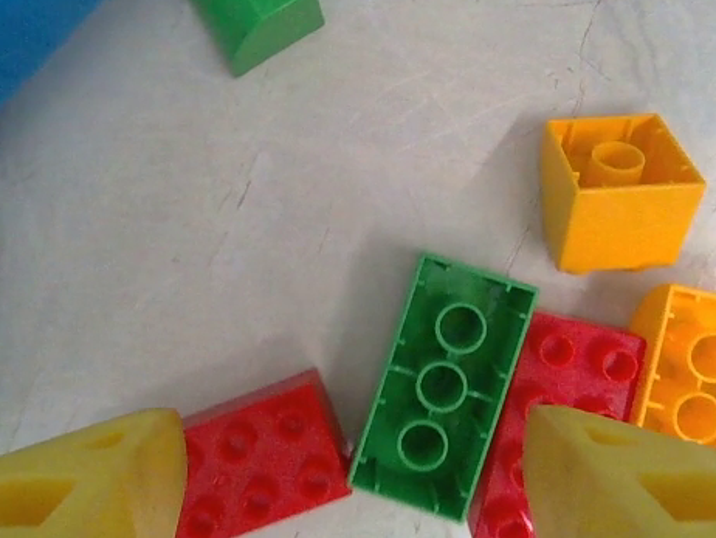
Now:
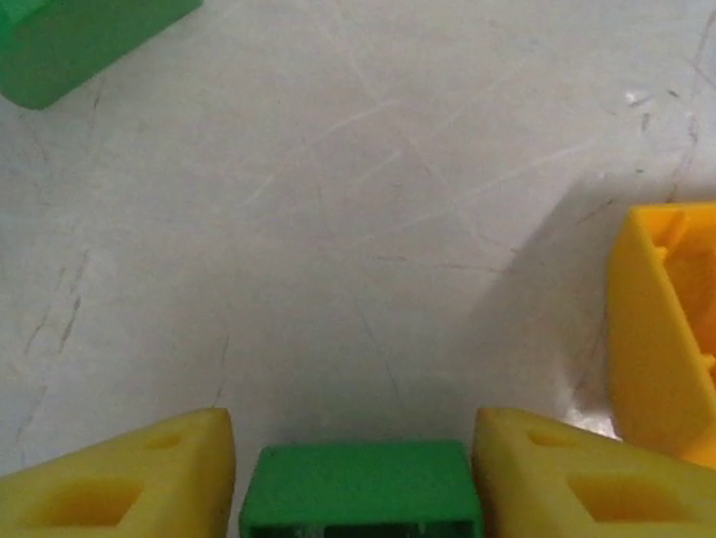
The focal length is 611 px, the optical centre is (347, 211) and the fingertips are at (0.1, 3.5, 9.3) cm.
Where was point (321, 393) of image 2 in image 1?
[384, 234]
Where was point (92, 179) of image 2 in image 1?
[261, 114]
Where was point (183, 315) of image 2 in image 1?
[308, 189]
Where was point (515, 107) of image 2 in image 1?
[487, 77]
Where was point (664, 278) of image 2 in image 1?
[558, 146]
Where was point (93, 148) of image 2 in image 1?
[263, 98]
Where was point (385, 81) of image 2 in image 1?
[418, 63]
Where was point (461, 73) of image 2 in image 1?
[458, 59]
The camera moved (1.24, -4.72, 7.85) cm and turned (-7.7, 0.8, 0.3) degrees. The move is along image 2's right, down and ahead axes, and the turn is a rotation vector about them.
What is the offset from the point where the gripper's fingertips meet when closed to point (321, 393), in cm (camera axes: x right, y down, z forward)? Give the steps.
In image 1: (384, 234)
Lens distortion: small
Corrected for the turn = (384, 234) rotated by (7.7, -0.8, -0.3) degrees = (375, 152)
Shift in y = 152 − 393 = -241 px
Pixels from centre = 152 − 211 = -59 px
Depth = (focal length × move down − pixels from centre × move ahead) / shift = (611 × (-4.72) − (-59) × 7.85) / (-241) = (-2883.92 − (-463.15)) / (-241) = -2420.77 / (-241) = 10.0 cm
Right of the camera = (x − centre x) × depth / focal length = (321 − 347) × 10.0 / 611 = -0.4 cm
Down from the camera = (y − centre y) × depth / focal length = (393 − 211) × 10.0 / 611 = 3.0 cm
Offset = (right, down, depth) − fingertips = (-0.4, 3.0, 10.0) − (0.1, 3.5, 9.3) = (-0.5, -0.5, 0.7) cm
Is that point where the fingertips would close? maybe
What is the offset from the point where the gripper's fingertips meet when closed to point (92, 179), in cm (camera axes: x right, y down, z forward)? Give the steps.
In image 1: (261, 114)
Lens distortion: small
Corrected for the turn = (261, 114) rotated by (7.7, -0.8, -0.3) degrees = (249, 28)
Shift in x = 249 − 92 = 157 px
Pixels from centre = 249 − 347 = -98 px
Depth = (focal length × move right − pixels from centre × move ahead) / shift = (611 × 1.24 − (-98) × 7.85) / 157 = (757.64 − (-769.3)) / 157 = 1526.94 / 157 = 9.7 cm
Right of the camera = (x − centre x) × depth / focal length = (92 − 347) × 9.7 / 611 = -4.0 cm
Down from the camera = (y − centre y) × depth / focal length = (179 − 211) × 9.7 / 611 = -0.5 cm
Offset = (right, down, depth) − fingertips = (-4.0, -0.5, 9.7) − (0.1, 3.5, 9.3) = (-4.1, -4.0, 0.4) cm
Is that point where the fingertips would close? no
